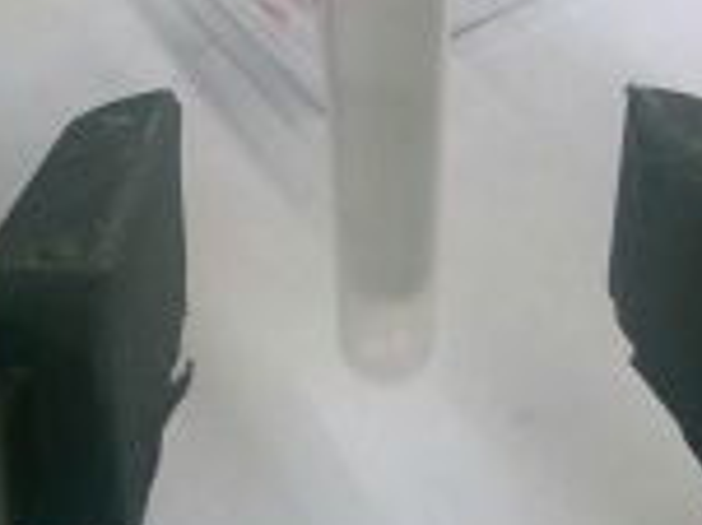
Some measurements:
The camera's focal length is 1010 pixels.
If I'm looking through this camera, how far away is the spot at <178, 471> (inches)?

8.1 in

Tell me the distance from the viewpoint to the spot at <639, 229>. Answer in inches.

4.0 in

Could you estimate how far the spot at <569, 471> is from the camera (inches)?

7.8 in

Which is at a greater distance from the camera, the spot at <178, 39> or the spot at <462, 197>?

the spot at <178, 39>

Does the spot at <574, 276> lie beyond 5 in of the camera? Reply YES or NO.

YES

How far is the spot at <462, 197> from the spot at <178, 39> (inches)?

4.1 in

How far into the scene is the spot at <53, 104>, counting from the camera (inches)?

11.1 in

